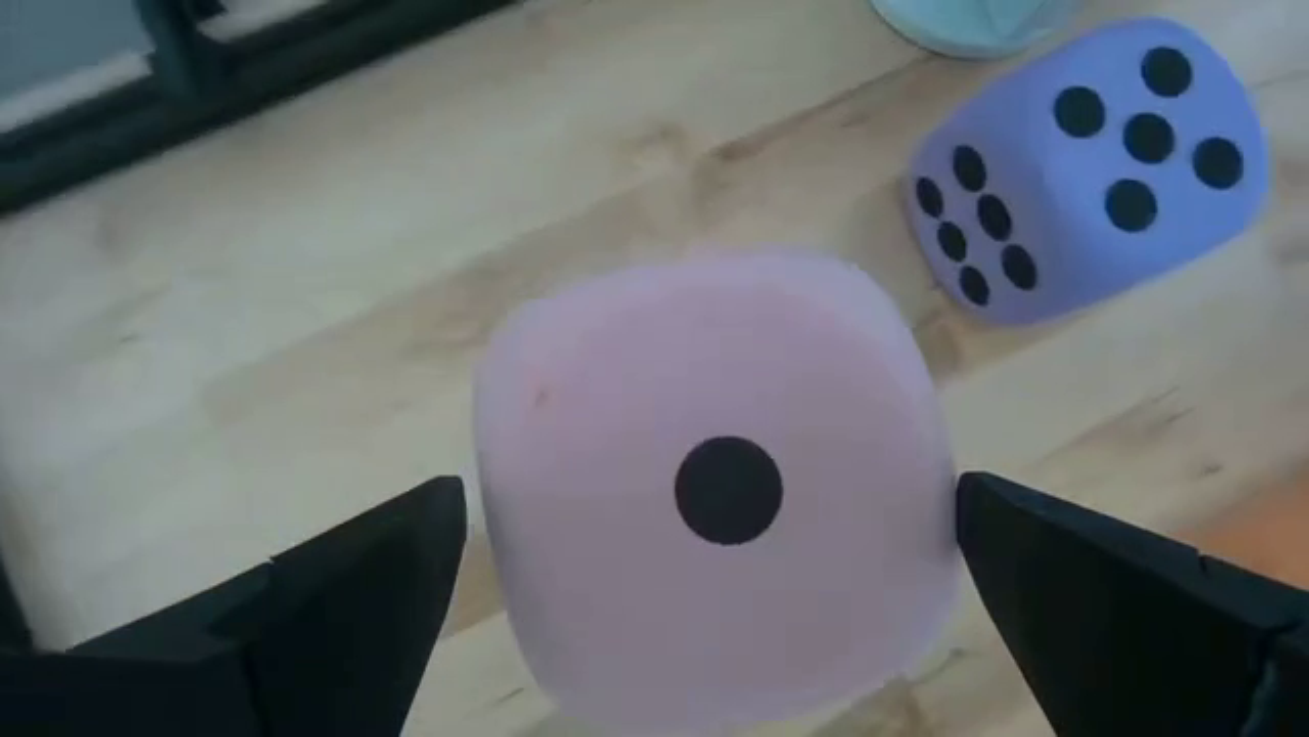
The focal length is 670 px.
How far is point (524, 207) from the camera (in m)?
0.272
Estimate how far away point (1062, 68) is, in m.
0.204
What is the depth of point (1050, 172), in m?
0.201
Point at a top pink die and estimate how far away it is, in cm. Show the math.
Location: (714, 482)
Edge pixels: (489, 525), (949, 457)
Apparent span = sqrt((949 - 489)^2 + (525 - 457)^2) = 465 px
Actual span: about 7.5 cm
Depth = focal length * actual span / apparent span = 670 * 7.5 / 465 = 10.8 cm
